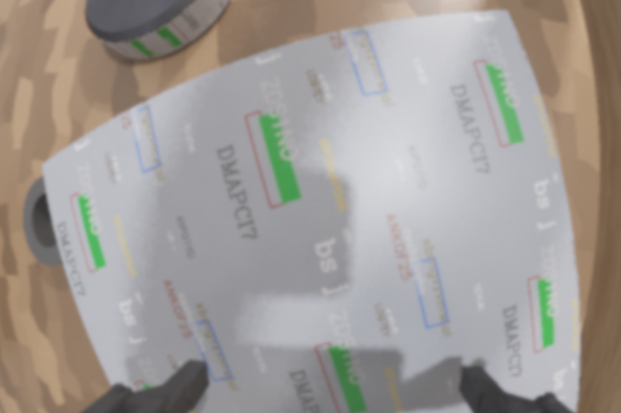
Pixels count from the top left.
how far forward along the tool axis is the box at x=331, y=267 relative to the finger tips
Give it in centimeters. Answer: The box at x=331, y=267: 1.4 centimeters.
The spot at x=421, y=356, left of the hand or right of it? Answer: I'm going with right.
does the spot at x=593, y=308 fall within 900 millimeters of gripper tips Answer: Yes
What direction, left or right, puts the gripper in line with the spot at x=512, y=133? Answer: My answer: right.
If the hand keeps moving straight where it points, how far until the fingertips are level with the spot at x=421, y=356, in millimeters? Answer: Estimated 13 millimeters.
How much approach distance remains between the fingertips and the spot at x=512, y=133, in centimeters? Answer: That'd be 1.5 centimeters.
